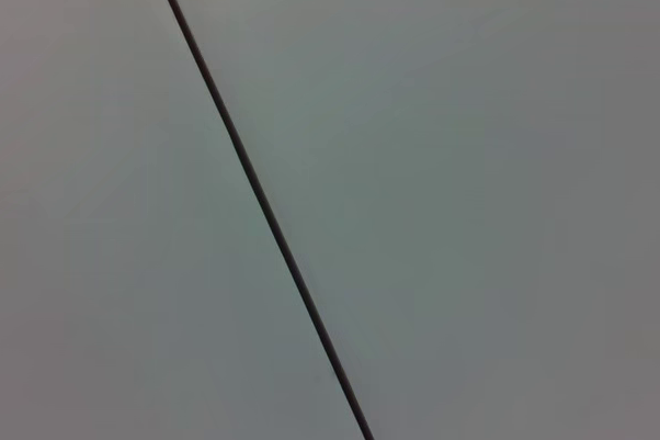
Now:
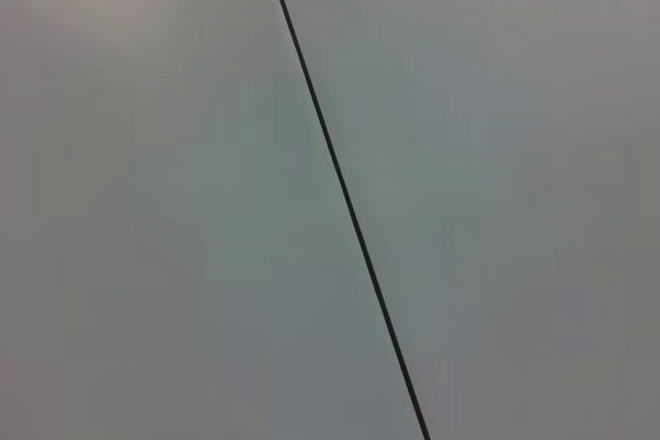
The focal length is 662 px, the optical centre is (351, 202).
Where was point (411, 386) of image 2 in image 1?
[200, 56]
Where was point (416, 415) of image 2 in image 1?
[209, 93]
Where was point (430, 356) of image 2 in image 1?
[223, 10]
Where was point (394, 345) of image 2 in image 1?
[170, 2]
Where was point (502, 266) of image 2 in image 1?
out of view
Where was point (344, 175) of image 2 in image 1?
out of view
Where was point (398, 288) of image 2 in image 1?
out of view
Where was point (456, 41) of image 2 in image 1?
out of view
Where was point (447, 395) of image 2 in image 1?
[251, 61]
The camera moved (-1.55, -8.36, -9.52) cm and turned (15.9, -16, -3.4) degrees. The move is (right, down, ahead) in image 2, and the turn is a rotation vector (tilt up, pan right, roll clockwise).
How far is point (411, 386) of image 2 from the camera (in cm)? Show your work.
Same point in image 1: (200, 56)
Lens distortion: small
Corrected for the turn = (200, 56) rotated by (-15.9, 16, 3.4) degrees = (393, 241)
Disparity in y = 241 - 386 = -145 px
Pixels from centre = 241 - 202 = 39 px
Depth = (focal length * move down - pixels from centre * move ahead) / disparity = (662 * (-8.36) - 39 * (-9.52)) / (-145) = (-5534.32 - (-371.28)) / (-145) = -5163.04 / (-145) = 35.6 cm
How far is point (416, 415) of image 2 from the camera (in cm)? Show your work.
Same point in image 1: (209, 93)
Lens distortion: small
Corrected for the turn = (209, 93) rotated by (-15.9, 16, 3.4) degrees = (399, 277)
Disparity in y = 277 - 415 = -138 px
Pixels from centre = 277 - 202 = 75 px
Depth = (focal length * move down - pixels from centre * move ahead) / disparity = (662 * (-8.36) - 75 * (-9.52)) / (-138) = (-5534.32 - (-714)) / (-138) = -4820.32 / (-138) = 34.9 cm
